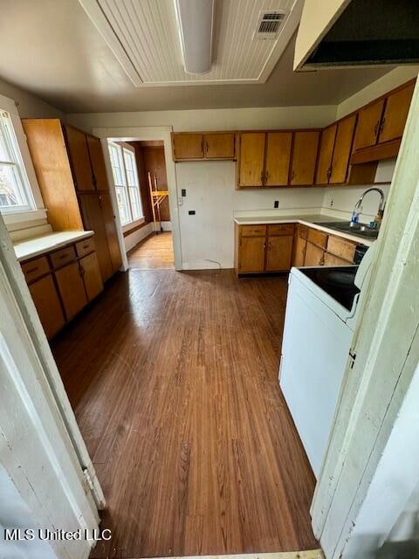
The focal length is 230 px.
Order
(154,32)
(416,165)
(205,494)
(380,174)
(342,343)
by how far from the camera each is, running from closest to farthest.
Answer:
(416,165), (342,343), (205,494), (154,32), (380,174)

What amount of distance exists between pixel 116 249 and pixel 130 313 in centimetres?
169

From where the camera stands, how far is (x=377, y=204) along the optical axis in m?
2.75

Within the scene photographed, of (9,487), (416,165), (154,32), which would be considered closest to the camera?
(416,165)

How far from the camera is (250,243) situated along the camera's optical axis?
3.54m

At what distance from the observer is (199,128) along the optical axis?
3551 mm

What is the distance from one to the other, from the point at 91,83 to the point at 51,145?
2.70 ft

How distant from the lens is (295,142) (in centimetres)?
334

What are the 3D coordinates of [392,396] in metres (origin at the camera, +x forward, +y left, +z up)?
(0.53, -0.42, -0.27)

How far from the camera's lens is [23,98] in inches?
106

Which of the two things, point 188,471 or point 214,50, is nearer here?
point 188,471

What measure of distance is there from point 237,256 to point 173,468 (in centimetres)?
287

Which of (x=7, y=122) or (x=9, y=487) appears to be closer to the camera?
(x=9, y=487)

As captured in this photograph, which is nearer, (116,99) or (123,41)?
(123,41)

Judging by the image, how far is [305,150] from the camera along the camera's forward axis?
3.38 m

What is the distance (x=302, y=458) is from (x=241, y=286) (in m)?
2.38

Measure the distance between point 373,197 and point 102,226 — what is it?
3.73 meters

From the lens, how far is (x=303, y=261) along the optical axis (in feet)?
11.0

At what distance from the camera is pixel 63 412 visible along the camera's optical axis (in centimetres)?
79

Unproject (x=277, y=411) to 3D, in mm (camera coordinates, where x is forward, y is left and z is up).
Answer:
(1506, -446, -873)

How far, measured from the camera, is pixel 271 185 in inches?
139

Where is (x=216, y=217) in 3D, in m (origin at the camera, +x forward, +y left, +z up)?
(3.95, -0.13, 1.07)

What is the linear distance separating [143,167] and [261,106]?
4.89 m
